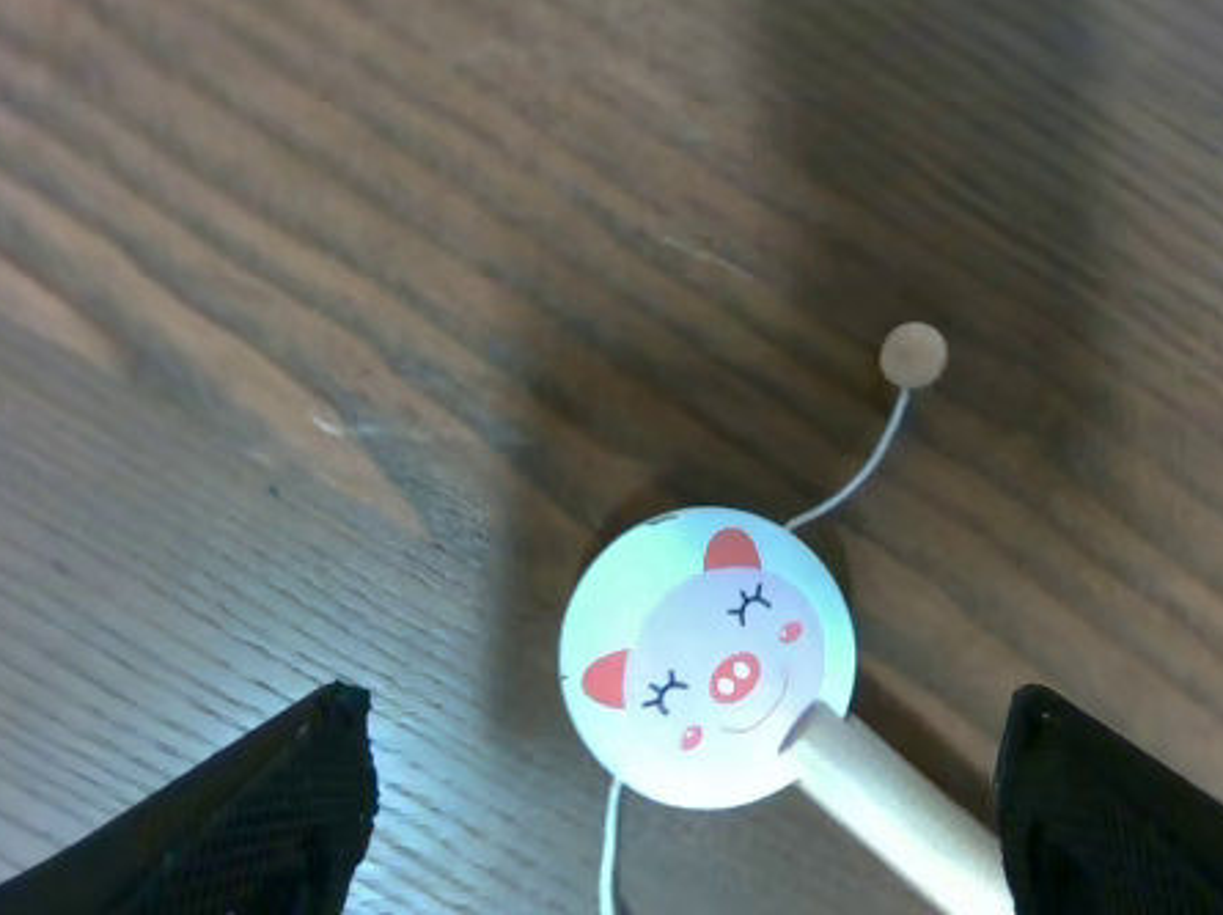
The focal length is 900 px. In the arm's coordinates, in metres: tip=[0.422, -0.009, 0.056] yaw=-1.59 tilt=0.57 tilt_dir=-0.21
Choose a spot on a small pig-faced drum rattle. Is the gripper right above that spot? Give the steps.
Small pig-faced drum rattle: pixel (707, 655)
Where the gripper would land: (627, 657)
Offset right in the picture ≈ 0.014 m
Offset up in the picture ≈ 0.000 m
Picture right, in the arm's axes = (cos(yaw), sin(yaw)) = (cos(-1.59), sin(-1.59)) = (-0.019, -1.000)
Picture up, in the arm's axes = (-sin(yaw), cos(yaw)) = (1.000, -0.019)
Move = offset right × picture right + offset up × picture up = 0.014 × (-0.019, -1.000) + 0.000 × (1.000, -0.019) = (0.000, -0.014) m
Goal = tip + move = (0.422, -0.009) + (0.000, -0.014) = (0.422, -0.023) m
Length of the move = √(0.000² + (-0.014)²) = 0.014 m
Lined up (within 0.02 m)? 0.014 < 0.02, so yes
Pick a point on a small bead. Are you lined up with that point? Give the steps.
Small bead: pixel (913, 353)
Where the gripper would land: (627, 657)
Offset right in the picture ≈ 0.053 m
Offset up in the picture ≈ 0.054 m
Picture right, in the arm's axes = (cos(yaw), sin(yaw)) = (cos(-1.59), sin(-1.59)) = (-0.019, -1.000)
Picture up, in the arm's axes = (-sin(yaw), cos(yaw)) = (1.000, -0.019)
Move = offset right × picture right + offset up × picture up = 0.053 × (-0.019, -1.000) + 0.054 × (1.000, -0.019) = (0.053, -0.054) m
Goal = tip + move = (0.422, -0.009) + (0.053, -0.054) = (0.475, -0.063) m
Length of the move = √(0.053² + (-0.054)²) = 0.076 m
Lined up (within 0.02 m)? 0.076 ≥ 0.02, so no
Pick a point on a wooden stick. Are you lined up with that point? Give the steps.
Wooden stick: pixel (902, 811)
Where the gripper would land: (627, 657)
Offset right in the picture ≈ 0.048 m
Offset up in the picture ≈ -0.026 m
Picture right, in the arm's axes = (cos(yaw), sin(yaw)) = (cos(-1.59), sin(-1.59)) = (-0.019, -1.000)
Picture up, in the arm's axes = (-sin(yaw), cos(yaw)) = (1.000, -0.019)
Move = offset right × picture right + offset up × picture up = 0.048 × (-0.019, -1.000) + (-0.026) × (1.000, -0.019) = (-0.027, -0.048) m
Goal = tip + move = (0.422, -0.009) + (-0.027, -0.048) = (0.395, -0.057) m
Length of the move = √((-0.027)² + (-0.048)²) = 0.055 m
Lined up (within 0.02 m)? 0.055 ≥ 0.02, so no
